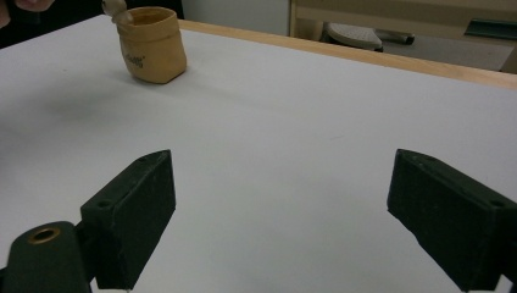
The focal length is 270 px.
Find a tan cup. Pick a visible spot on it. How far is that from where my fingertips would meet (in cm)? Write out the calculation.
Where the fingertips would meet: pixel (278, 161), depth ≈ 11.2 cm
Tan cup: pixel (151, 45), depth ≈ 31.5 cm
Forward = object depth - fingertip depth = 31.5 - 11.2 = 20.3 cm
Right of the fingertips ≈ -13.6 cm
Down from the fingertips ≈ -12.6 cm
Distance = √(forward² + right² + down²) = √(20.3² + (-13.6)² + (-12.6)²) = 27.5 cm
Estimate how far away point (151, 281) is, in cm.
16.6
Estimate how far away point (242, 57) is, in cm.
40.4
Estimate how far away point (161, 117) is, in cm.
29.5
